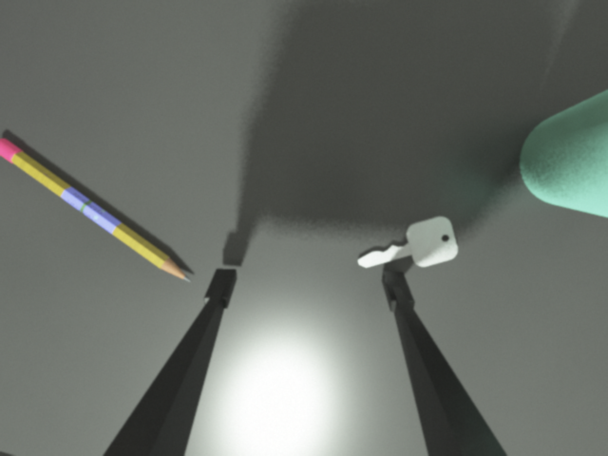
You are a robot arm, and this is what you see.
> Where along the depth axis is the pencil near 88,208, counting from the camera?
Roughly 7.7 in.
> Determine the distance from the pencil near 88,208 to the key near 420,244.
Close to 7.0 in.
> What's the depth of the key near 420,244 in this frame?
It's 7.5 in away.
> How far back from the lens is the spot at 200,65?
About 7.5 in.
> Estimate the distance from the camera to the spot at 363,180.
7.5 in.
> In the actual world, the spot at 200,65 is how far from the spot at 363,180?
approx 4.1 in
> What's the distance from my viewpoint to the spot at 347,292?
7.8 in from the camera.
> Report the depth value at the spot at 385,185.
Maybe 7.5 in.
